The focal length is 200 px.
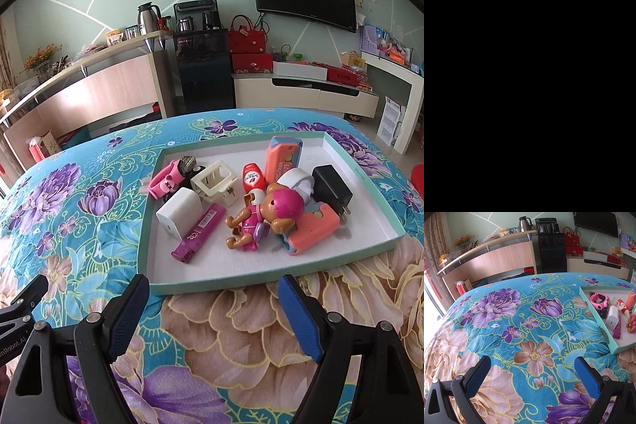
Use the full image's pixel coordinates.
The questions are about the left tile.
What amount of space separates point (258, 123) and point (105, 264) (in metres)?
0.38

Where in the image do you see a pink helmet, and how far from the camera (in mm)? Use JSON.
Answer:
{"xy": [290, 203], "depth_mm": 165}

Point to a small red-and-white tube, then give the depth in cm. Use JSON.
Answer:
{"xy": [252, 177], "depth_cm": 24.3}

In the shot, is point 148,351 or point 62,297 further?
point 62,297

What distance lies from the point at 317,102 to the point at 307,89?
14.9 centimetres

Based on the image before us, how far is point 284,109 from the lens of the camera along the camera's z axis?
16.60 inches

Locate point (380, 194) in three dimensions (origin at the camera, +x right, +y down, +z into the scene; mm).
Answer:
(216, -27, 189)

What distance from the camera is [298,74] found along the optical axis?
42.57 inches

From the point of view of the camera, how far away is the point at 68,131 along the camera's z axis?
4.326 ft

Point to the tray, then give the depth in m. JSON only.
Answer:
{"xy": [213, 285], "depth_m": 0.164}

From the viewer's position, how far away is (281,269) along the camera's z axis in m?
0.15

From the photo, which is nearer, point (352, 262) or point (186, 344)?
point (186, 344)

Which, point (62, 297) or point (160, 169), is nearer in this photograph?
point (62, 297)

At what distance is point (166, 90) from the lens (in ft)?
3.40

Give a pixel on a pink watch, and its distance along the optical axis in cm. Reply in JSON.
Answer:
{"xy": [164, 181], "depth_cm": 21.8}

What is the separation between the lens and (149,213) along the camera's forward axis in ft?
0.75

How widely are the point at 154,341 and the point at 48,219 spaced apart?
309 mm

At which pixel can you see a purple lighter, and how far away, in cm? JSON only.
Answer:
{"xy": [198, 233], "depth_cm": 21.0}

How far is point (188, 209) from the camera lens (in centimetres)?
20.4

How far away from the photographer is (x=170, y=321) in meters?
0.16

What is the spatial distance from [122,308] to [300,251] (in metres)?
0.17

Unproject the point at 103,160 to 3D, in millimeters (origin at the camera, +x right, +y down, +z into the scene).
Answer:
(-230, -112, 371)

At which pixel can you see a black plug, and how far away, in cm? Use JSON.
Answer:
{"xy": [332, 191], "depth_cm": 19.0}
